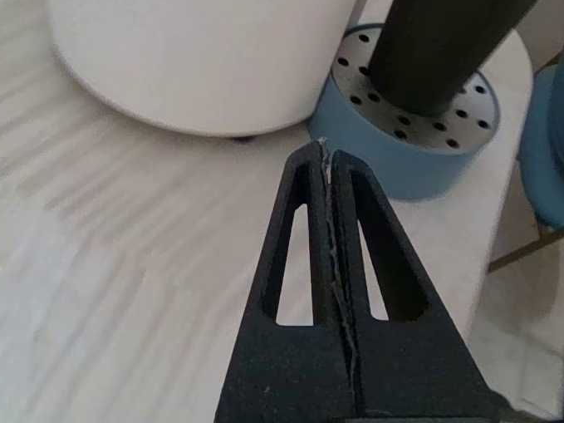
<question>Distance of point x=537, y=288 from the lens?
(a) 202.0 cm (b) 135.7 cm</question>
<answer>b</answer>
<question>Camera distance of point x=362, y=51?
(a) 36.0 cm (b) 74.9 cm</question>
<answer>a</answer>
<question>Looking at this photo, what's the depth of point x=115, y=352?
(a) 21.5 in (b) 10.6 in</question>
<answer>b</answer>
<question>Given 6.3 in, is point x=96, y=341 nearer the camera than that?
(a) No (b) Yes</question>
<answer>a</answer>
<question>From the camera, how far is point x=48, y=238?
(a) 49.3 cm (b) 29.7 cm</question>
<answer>b</answer>
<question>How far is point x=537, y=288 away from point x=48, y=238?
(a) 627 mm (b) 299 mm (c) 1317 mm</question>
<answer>c</answer>
